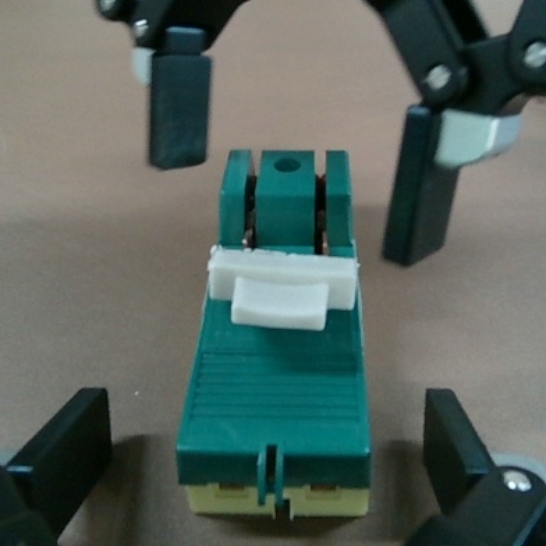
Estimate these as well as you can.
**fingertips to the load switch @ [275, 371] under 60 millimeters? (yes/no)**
yes

